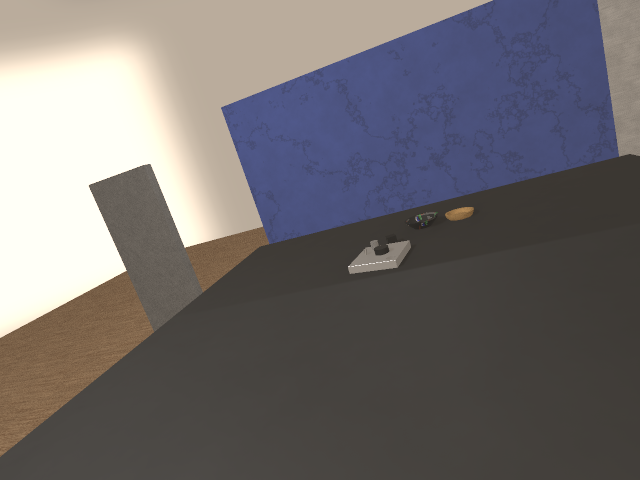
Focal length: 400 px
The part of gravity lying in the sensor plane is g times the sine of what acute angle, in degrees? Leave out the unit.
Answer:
77
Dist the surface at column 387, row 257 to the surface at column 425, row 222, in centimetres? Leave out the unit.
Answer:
19.9
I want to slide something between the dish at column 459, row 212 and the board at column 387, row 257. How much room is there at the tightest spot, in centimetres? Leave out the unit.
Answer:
15.3
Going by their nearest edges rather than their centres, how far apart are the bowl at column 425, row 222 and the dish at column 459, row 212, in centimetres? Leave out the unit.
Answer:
1.7
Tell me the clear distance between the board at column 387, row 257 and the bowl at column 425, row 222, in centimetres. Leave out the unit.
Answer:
10.4
